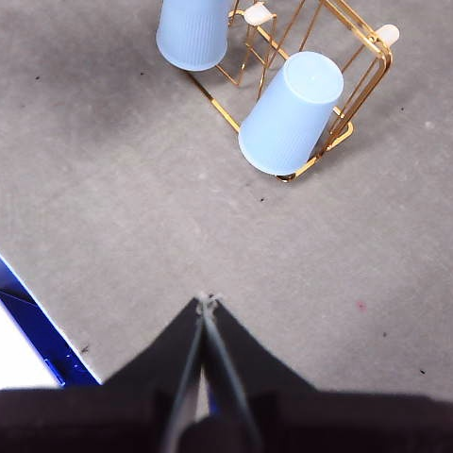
Tell me if the pale blue ribbed plastic cup at [279, 134] would slide into a 2 inches opening without touching the sides. True or false?
=> False
Longest side of the pale blue ribbed plastic cup at [279, 134] — how long? Answer in inches.
=> Approximately 4.9 inches
